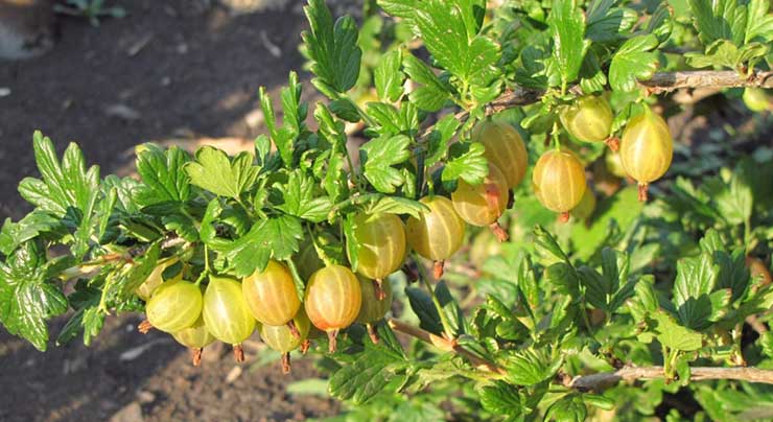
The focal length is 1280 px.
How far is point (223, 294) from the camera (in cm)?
37.8
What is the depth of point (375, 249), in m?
0.38
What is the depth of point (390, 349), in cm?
44.9
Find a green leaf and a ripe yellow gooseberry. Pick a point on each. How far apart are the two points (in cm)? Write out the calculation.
Green leaf: pixel (371, 371), depth ≈ 44.0 cm
Ripe yellow gooseberry: pixel (646, 149), depth ≈ 40.5 cm
Difference in the image plane ≈ 11.5 cm
Depth difference = 44.0 − 40.5 = 3.5 cm
Total distance = √(difference in the image plane² + depth difference²) = √(11.5² + 3.5²) = 12.0 cm
